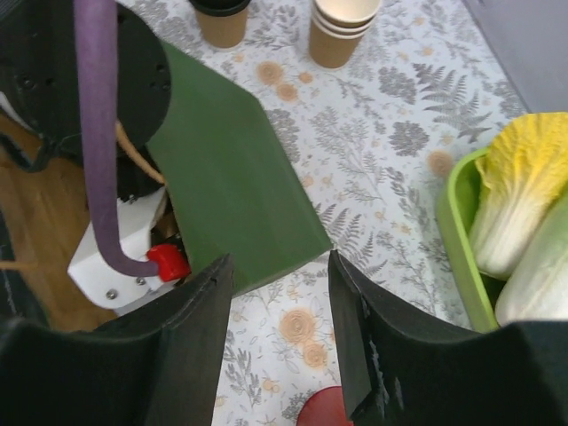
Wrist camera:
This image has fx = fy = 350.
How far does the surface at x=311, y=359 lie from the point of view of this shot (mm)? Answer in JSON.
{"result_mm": 437}
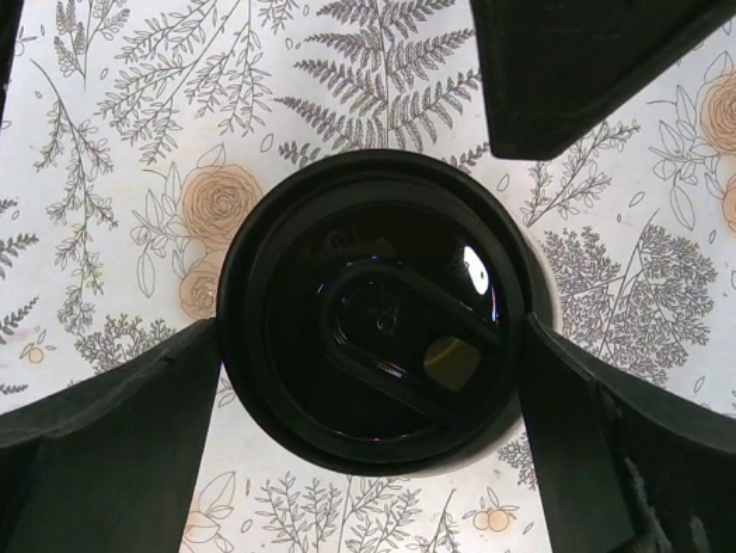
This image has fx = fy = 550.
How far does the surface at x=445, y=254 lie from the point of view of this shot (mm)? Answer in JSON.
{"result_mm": 139}
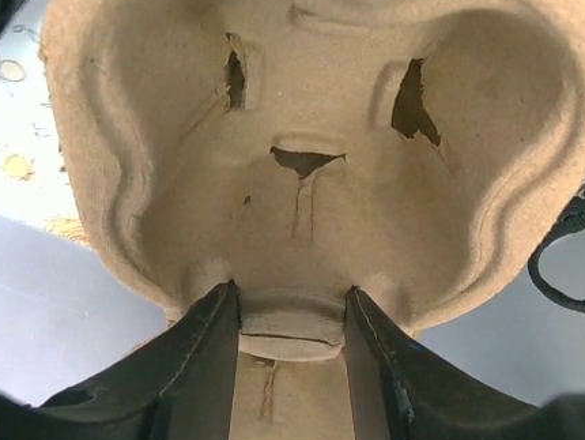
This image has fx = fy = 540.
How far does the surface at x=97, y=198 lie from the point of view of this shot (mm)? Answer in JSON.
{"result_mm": 115}
